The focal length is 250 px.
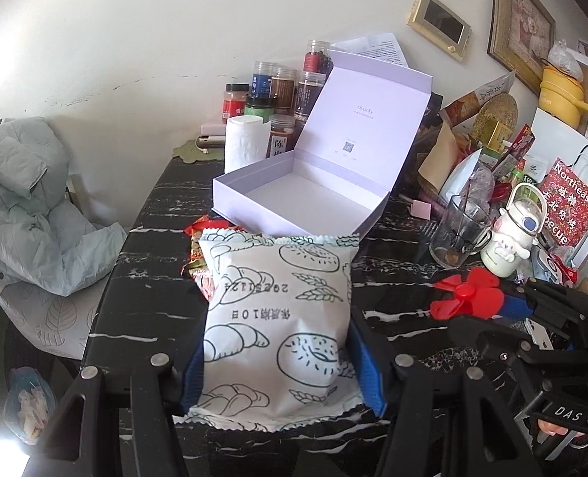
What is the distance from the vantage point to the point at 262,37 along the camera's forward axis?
1.634 feet

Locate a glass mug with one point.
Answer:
(460, 234)

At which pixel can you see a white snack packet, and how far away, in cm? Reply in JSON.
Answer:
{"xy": [278, 320], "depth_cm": 8.6}

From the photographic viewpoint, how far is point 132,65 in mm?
465

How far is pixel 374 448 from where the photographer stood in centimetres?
17.1

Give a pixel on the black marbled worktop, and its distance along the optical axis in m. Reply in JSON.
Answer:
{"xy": [146, 308], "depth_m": 0.253}

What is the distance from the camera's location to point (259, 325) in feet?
0.28

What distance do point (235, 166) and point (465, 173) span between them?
0.47 meters

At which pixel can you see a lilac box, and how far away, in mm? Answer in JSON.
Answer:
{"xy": [290, 201], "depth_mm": 460}

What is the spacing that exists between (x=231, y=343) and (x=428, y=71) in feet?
2.84

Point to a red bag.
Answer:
(570, 209)

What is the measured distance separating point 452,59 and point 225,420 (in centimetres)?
97.0

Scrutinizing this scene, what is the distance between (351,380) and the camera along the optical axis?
3.61 inches

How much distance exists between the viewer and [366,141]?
0.46 m

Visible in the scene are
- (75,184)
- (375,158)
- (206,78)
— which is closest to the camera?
(375,158)

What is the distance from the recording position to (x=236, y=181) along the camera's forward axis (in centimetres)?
42.3

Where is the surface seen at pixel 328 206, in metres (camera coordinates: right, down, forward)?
(0.065, -0.061, 0.469)

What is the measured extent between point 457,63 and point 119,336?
1063 millimetres

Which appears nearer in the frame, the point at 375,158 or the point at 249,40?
the point at 375,158

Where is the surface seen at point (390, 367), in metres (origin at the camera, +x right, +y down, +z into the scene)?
(0.032, 0.042, 0.072)

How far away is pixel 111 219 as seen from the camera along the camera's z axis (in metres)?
0.76

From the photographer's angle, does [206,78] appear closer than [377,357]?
No
